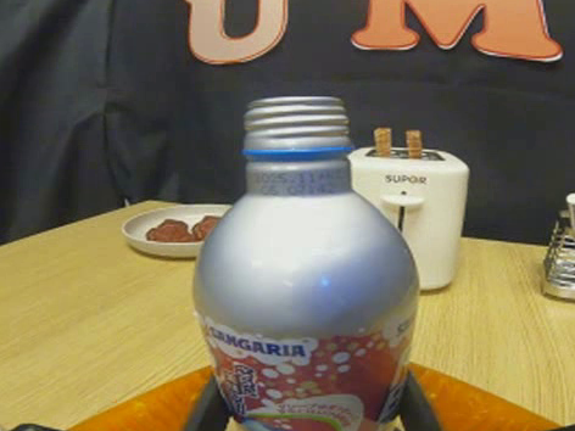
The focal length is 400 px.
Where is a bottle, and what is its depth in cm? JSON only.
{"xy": [306, 268], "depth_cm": 9.2}
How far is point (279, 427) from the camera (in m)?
0.111
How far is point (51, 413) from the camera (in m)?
0.192
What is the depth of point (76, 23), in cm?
72.4
